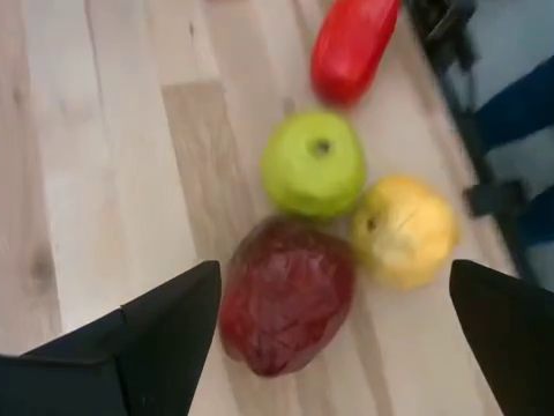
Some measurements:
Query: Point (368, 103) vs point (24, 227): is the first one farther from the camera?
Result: Yes
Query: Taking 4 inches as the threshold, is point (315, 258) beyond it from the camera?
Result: Yes
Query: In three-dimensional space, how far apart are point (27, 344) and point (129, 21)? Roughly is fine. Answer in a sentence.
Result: Going straight from point (27, 344) to point (129, 21) covers 10 inches.
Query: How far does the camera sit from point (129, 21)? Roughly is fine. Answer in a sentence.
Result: In this image, the depth of point (129, 21) is roughly 12 inches.
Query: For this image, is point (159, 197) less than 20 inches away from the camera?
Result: Yes
